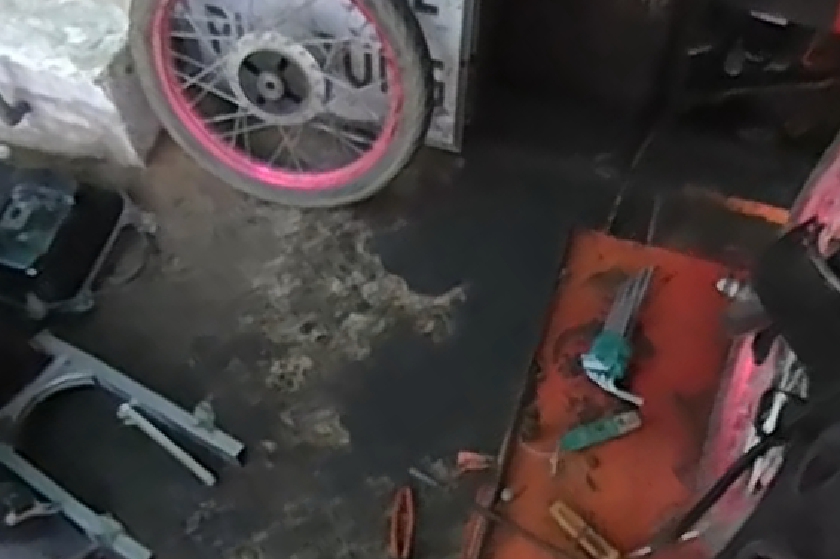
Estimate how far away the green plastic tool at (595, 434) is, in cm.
116.6
